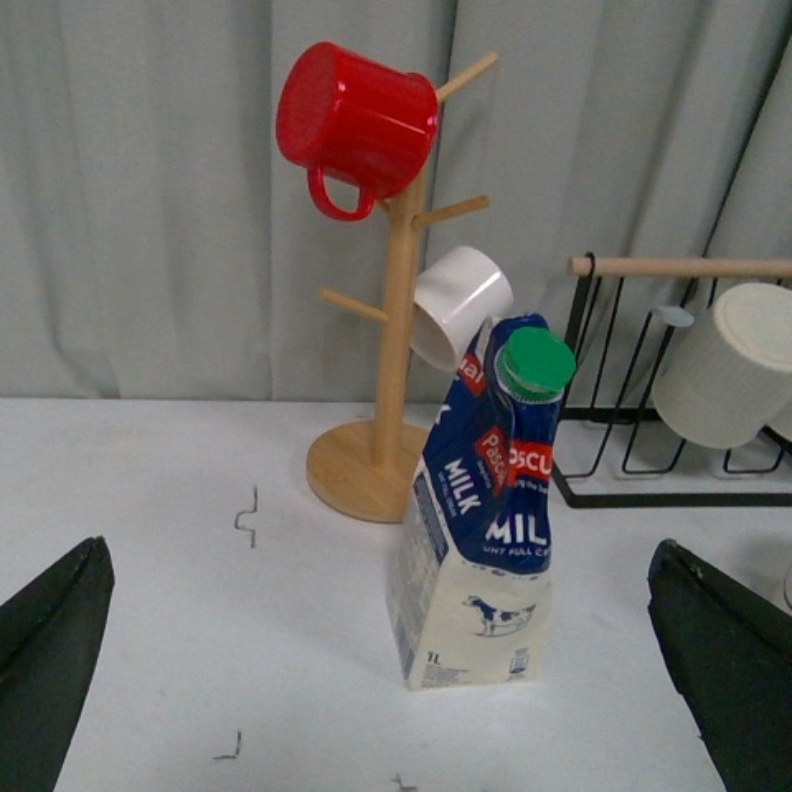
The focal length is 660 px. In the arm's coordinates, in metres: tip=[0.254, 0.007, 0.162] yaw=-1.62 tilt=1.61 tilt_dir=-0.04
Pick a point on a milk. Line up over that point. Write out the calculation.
Milk: at (482, 513)
Spot straight below the gripper: below the picture
Gap right in the picture ≈ 0.078 m
Gap up in the picture ≈ 0.172 m
Picture right, in the arm's axes = (cos(yaw), sin(yaw)) = (cos(-1.62), sin(-1.62)) = (-0.049, -0.999)
Picture up, in the arm's axes = (-sin(yaw), cos(yaw)) = (0.999, -0.049)
Move = gap right × picture right + gap up × picture up = 0.078 × (-0.049, -0.999) + 0.172 × (0.999, -0.049) = (0.168, -0.086) m
Target = tip + move = (0.254, 0.007) + (0.168, -0.086) = (0.422, -0.079) m
Length of the move = √(0.168² + (-0.086)²) = 0.189 m
Already lined up (within 0.02 m)? 0.189 ≥ 0.02, so no
